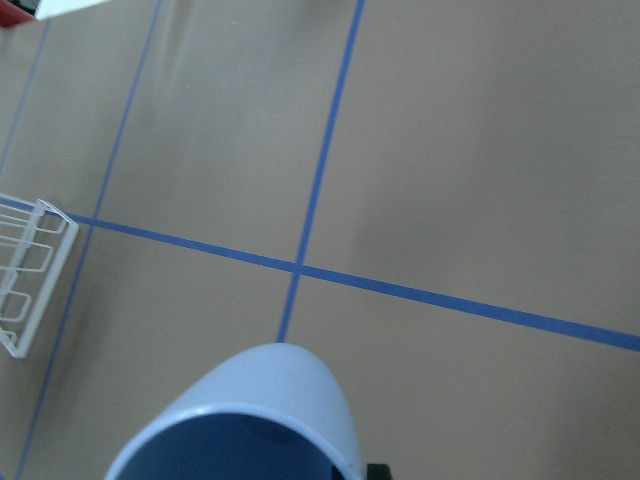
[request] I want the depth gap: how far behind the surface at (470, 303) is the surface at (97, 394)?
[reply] ~9.0 inches
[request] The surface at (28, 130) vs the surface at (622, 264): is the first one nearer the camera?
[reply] nope
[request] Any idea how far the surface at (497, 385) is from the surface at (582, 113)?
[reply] ~8.7 inches
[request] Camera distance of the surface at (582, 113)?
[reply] ~14.2 inches
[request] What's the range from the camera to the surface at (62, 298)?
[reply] ~27.6 inches
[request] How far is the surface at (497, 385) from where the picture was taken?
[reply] ~13.6 inches
